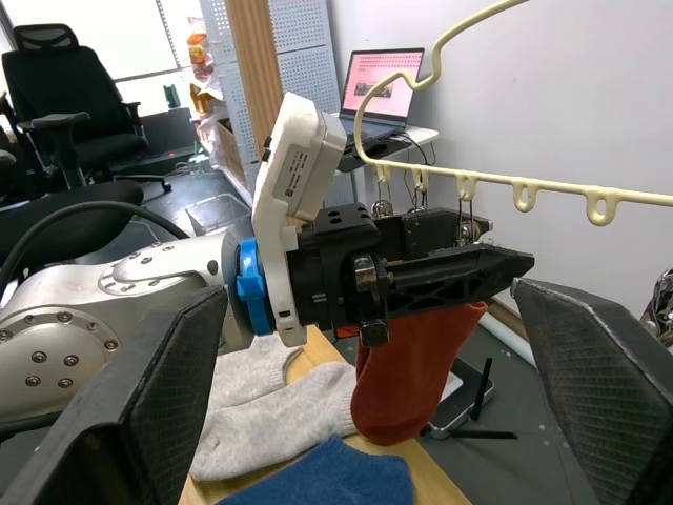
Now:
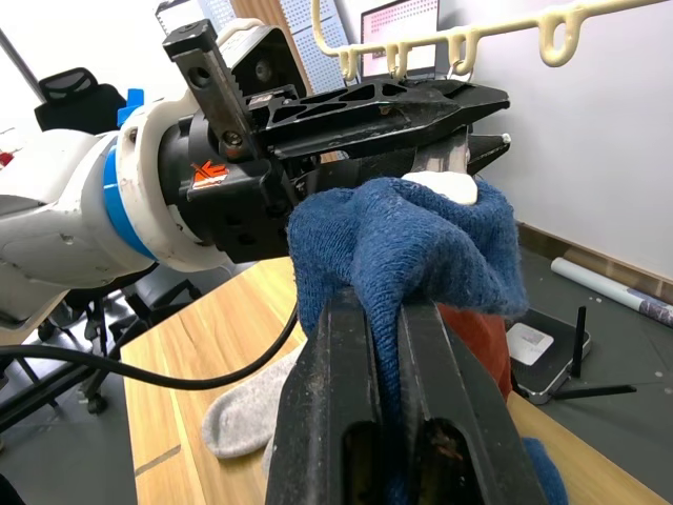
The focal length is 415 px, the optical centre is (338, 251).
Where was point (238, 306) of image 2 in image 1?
hidden
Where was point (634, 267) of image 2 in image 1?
hidden
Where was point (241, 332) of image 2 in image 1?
hidden
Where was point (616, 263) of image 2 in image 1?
hidden
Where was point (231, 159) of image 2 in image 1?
moved
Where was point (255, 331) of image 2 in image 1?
hidden
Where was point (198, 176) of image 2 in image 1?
moved
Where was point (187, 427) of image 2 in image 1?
hidden
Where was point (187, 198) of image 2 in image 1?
moved
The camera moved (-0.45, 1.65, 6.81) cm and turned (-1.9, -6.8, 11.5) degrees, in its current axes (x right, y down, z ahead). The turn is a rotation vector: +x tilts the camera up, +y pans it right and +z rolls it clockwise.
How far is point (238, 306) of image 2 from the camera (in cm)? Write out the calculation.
Match in image 1: hidden, so can't triangulate
Depth ~ 59.2 cm
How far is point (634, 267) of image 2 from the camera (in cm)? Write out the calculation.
Match in image 1: hidden, so can't triangulate
Depth ~ 108.9 cm
